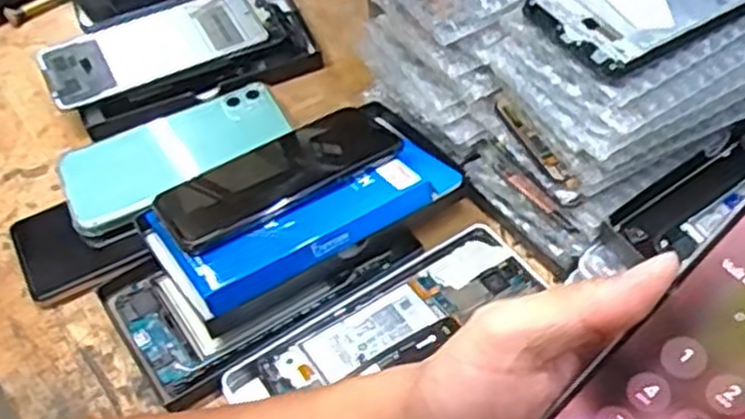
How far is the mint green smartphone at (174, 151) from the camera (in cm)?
52.6
